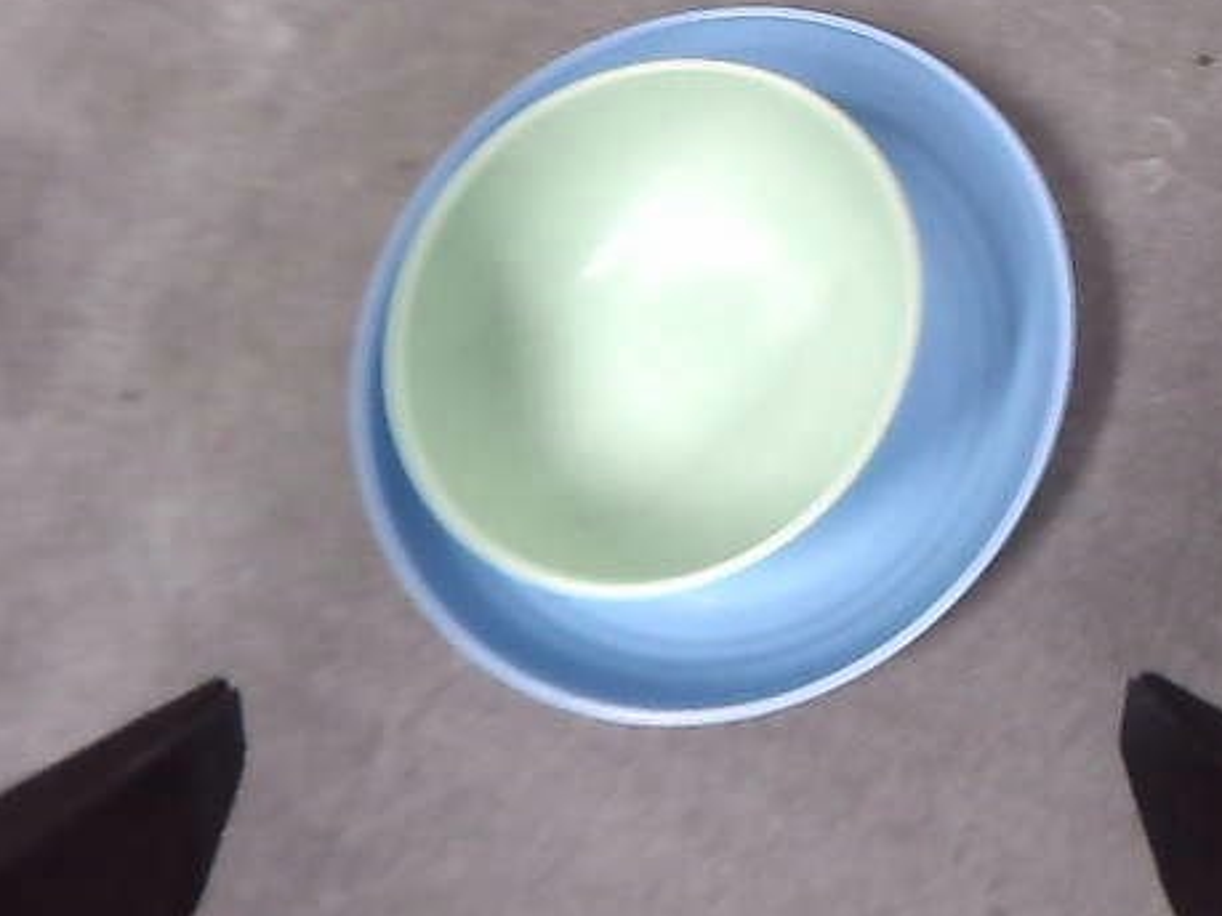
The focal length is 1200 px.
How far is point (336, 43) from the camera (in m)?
0.417
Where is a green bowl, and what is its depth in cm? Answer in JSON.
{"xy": [656, 310], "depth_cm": 35.3}
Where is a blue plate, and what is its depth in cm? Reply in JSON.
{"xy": [757, 643], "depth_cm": 31.5}
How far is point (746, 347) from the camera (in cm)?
34.2
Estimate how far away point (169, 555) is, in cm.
38.3
